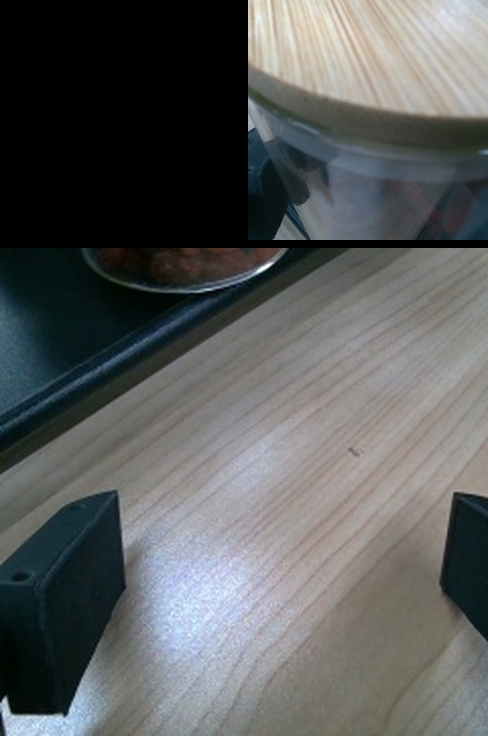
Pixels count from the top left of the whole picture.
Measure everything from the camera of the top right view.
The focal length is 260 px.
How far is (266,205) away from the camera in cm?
7.2

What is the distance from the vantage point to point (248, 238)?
0.072 metres

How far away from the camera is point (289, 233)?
0.189 m

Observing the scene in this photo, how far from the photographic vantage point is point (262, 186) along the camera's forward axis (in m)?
0.069

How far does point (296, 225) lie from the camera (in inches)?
6.93
